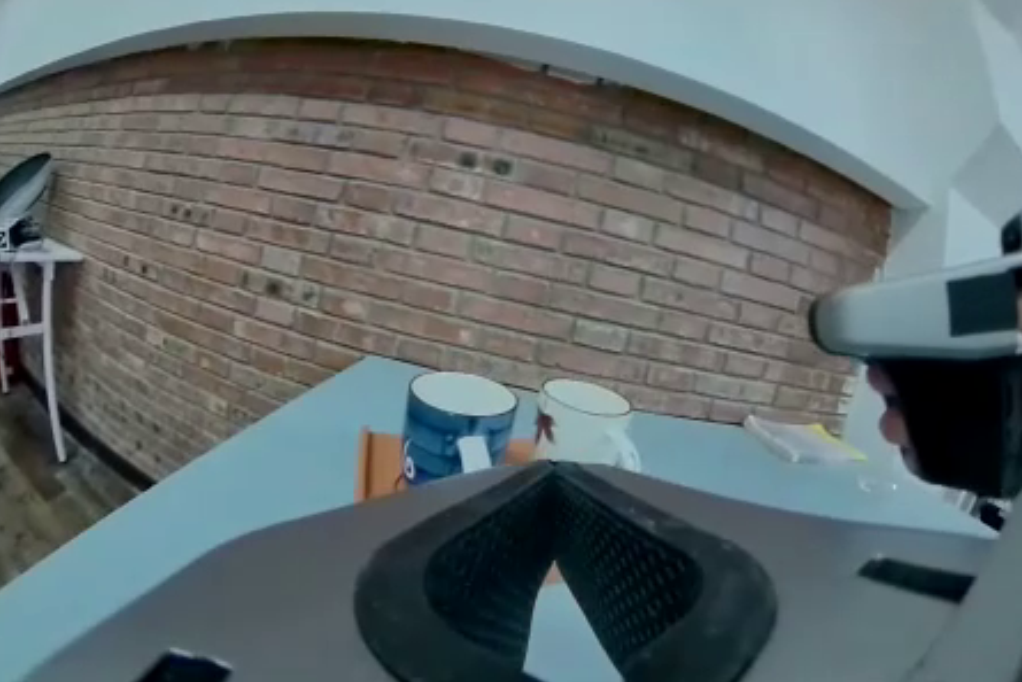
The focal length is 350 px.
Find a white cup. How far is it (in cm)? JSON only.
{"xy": [589, 423], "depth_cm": 25.2}
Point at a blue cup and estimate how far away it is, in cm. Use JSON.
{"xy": [458, 428], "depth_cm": 20.3}
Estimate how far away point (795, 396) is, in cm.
74.1
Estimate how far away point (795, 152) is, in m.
0.693
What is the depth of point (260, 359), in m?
0.669
